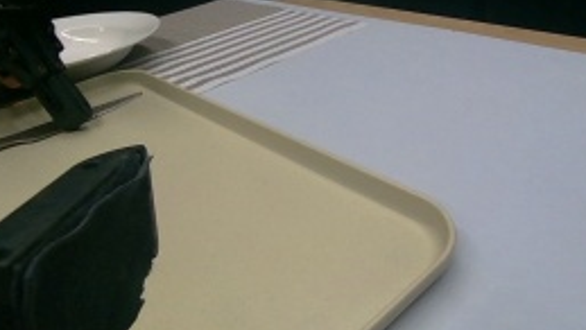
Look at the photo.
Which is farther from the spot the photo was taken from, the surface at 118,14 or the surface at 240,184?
the surface at 118,14

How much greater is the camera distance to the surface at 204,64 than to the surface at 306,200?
224 mm

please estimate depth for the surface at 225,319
215 mm

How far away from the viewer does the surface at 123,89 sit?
463 mm

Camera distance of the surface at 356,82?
418 mm

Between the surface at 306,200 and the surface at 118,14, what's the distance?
437 mm

